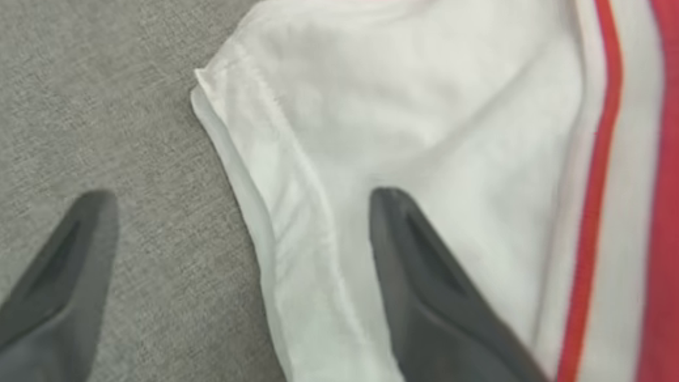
Give me the range from the camera to the spot at pixel (330, 334). Answer: 14.2 centimetres
the spot at pixel (410, 343) further from lens than the spot at pixel (326, 177) Answer: No
how far is it the spot at pixel (322, 9) to the spot at pixel (410, 343) Answer: 12.1 centimetres
What distance is the spot at pixel (83, 105) from the camera at? Answer: 18.7 centimetres
How far is the spot at pixel (272, 144) from where the picture was taken? Answer: 18.0 centimetres
how far is it the spot at pixel (326, 177) to the spot at pixel (272, 144) Answer: 1.9 centimetres
